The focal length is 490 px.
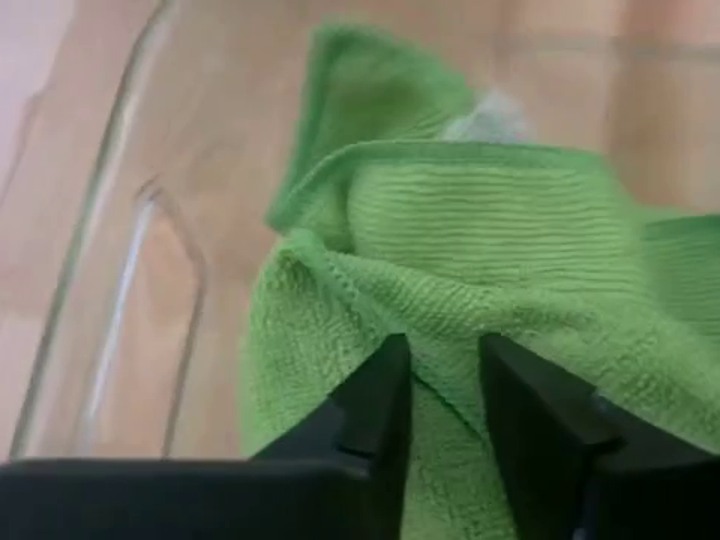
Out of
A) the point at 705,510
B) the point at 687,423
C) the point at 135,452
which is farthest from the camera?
the point at 135,452

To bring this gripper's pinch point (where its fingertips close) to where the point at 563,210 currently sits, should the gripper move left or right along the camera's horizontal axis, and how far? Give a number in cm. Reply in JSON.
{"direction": "right", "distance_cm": 3.2}

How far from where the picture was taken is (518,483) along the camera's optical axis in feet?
0.262

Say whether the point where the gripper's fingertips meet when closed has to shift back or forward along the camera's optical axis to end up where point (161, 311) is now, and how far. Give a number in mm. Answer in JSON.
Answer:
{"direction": "forward", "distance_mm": 86}

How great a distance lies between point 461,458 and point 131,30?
22.8cm

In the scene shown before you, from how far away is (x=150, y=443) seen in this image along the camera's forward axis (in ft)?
0.598

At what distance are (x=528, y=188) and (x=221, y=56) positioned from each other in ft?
0.521

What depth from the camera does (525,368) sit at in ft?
0.265

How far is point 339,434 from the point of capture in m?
0.062

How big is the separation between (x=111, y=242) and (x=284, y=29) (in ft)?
0.382

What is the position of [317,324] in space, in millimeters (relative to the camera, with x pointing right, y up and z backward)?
(-10, -13, -115)

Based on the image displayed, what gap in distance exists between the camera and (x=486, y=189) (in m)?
0.120

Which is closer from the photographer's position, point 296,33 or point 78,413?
point 78,413

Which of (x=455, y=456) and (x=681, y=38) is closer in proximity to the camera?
(x=455, y=456)

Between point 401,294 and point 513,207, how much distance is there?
0.123ft

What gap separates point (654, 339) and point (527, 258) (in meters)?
0.033

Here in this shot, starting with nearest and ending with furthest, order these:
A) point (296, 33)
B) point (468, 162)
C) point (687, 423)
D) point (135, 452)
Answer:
1. point (687, 423)
2. point (468, 162)
3. point (135, 452)
4. point (296, 33)

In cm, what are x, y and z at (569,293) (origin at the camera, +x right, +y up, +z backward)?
(4.9, -0.5, -11.0)

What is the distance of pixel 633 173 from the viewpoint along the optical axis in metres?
0.183

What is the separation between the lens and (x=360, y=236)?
4.82 inches

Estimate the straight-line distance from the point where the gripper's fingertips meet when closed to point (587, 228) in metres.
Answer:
0.049

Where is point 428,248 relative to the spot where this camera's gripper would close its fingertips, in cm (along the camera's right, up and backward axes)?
(-0.2, 2.6, -0.9)

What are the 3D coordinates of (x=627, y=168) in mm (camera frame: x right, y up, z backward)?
(105, 40, -183)

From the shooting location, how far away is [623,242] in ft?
0.378

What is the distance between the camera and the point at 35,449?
18.7 cm

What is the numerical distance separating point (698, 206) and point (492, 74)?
0.316ft

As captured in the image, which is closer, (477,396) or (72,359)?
(477,396)
